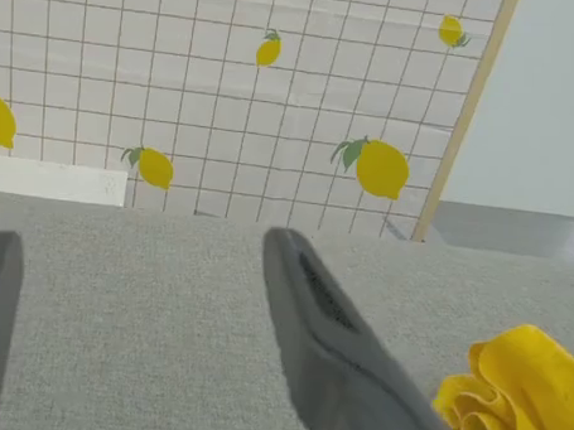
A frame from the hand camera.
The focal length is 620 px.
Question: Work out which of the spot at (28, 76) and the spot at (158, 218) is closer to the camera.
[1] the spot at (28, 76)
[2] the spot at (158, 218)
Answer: 2

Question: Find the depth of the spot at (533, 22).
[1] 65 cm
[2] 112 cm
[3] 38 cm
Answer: 2

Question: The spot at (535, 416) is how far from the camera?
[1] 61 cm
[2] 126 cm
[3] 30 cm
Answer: 3

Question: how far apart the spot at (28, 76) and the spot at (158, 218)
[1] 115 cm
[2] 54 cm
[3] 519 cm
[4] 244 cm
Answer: 2

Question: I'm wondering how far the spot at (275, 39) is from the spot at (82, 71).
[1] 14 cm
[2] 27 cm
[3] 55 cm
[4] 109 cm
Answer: 2

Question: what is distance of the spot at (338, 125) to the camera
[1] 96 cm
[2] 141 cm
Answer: 1

